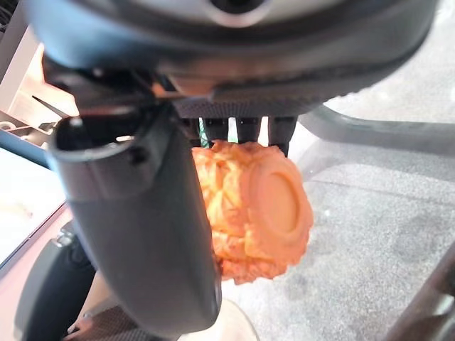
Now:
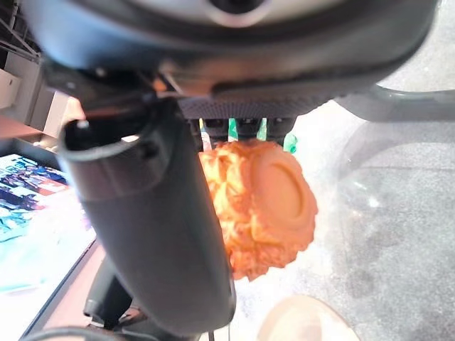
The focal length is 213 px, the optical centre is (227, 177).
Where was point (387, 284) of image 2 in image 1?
[318, 289]
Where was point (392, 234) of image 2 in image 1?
[327, 243]
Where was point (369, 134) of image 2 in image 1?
[320, 151]
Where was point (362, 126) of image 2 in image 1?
[315, 143]
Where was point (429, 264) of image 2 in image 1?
[352, 273]
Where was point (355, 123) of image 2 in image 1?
[310, 139]
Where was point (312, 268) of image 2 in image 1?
hidden
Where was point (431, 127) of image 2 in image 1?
[370, 151]
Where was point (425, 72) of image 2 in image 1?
[372, 102]
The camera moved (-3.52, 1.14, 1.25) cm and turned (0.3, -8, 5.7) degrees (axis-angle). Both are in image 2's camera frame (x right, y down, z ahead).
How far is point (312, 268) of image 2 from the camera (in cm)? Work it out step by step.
Match in image 1: hidden, so can't triangulate
Depth ≈ 63.5 cm
